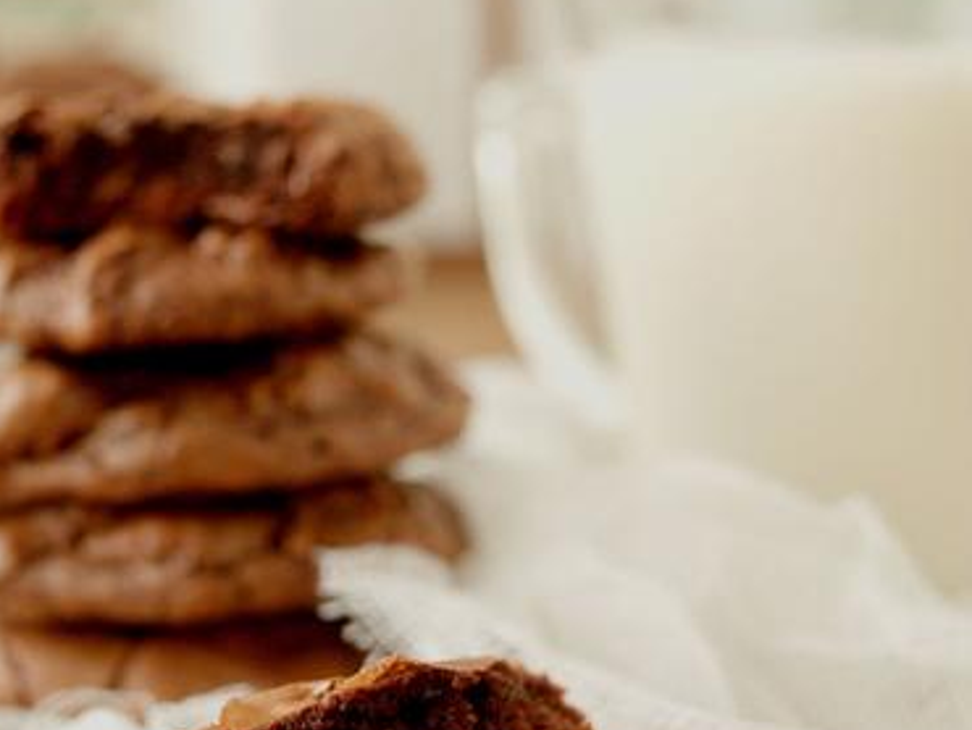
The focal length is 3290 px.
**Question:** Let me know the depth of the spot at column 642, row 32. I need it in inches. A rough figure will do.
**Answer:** around 19 inches

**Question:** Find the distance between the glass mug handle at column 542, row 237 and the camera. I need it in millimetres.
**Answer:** around 536 millimetres

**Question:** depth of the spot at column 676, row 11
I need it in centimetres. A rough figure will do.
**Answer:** around 49 centimetres

